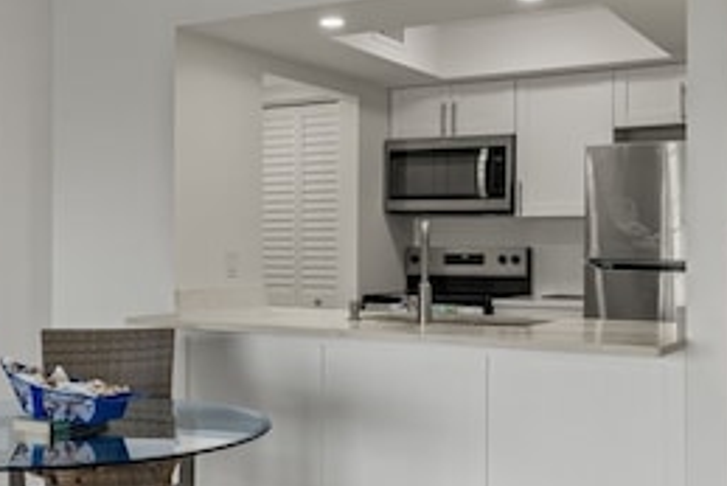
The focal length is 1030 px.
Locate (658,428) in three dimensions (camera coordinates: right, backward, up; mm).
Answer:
(938, -3320, -593)

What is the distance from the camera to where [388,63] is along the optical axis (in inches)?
216

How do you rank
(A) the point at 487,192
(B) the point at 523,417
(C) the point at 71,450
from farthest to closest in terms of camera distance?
(A) the point at 487,192 → (B) the point at 523,417 → (C) the point at 71,450

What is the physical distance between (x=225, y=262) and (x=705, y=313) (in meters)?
2.21

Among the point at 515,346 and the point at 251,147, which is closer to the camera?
the point at 515,346

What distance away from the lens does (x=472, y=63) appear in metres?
5.98

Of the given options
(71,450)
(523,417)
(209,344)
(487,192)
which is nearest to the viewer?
(71,450)

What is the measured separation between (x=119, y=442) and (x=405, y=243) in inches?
164

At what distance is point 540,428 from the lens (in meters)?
3.50

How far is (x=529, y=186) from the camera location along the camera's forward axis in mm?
5900

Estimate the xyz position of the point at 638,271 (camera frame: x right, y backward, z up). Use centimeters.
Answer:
(127, -481, -13)

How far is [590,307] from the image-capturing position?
4955 millimetres

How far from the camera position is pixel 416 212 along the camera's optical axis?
6195 millimetres

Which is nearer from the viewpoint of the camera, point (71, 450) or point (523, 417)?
point (71, 450)

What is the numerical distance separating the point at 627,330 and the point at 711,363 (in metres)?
0.56

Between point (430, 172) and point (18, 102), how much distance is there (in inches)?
97.4

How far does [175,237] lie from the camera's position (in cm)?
437

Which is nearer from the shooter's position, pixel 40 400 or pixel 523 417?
pixel 40 400

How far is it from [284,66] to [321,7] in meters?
1.21

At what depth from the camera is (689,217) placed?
3.31 metres

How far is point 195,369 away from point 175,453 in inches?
74.7

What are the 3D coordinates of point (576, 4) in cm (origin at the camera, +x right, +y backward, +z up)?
(82, -402, 92)

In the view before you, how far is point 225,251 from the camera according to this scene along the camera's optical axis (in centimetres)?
467
